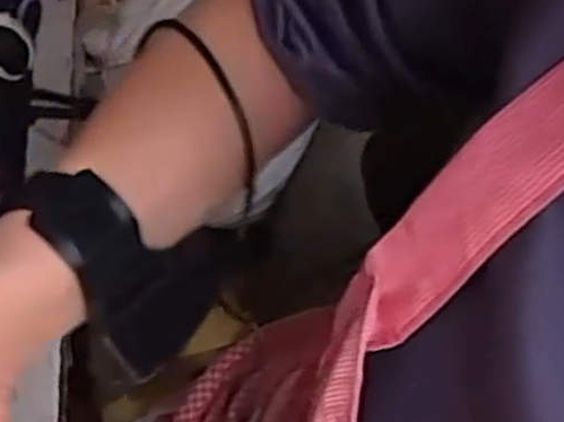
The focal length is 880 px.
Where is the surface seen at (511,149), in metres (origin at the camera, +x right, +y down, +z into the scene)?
(0.054, -0.015, 0.226)

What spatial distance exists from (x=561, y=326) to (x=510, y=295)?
0.047ft

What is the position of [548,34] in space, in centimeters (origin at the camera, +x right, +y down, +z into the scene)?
(6.3, -4.3, 22.7)

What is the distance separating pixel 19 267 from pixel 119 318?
0.045 m

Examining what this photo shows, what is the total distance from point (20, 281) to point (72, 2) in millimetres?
423

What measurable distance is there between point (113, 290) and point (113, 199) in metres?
0.038

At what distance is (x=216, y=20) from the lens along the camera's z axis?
39.0cm

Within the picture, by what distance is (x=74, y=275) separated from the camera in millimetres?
336

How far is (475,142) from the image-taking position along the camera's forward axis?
0.232 m

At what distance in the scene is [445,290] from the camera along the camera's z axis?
0.238 meters

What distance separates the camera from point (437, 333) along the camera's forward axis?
0.240m

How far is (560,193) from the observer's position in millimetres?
218

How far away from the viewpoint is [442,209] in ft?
0.780

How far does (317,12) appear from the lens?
348 millimetres

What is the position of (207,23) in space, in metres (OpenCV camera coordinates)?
(-0.033, -0.083, 0.389)

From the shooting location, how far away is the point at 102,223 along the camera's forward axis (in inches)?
13.63
